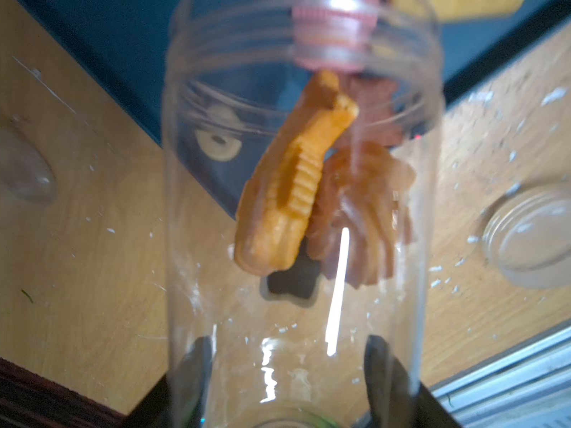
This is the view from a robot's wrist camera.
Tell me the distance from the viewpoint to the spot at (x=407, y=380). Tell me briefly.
The spot at (x=407, y=380) lies at roughly 2.8 in from the camera.
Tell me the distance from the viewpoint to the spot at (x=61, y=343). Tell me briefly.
The spot at (x=61, y=343) lies at roughly 11.9 in from the camera.
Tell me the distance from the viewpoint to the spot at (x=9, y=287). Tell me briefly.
The spot at (x=9, y=287) lies at roughly 10.3 in from the camera.
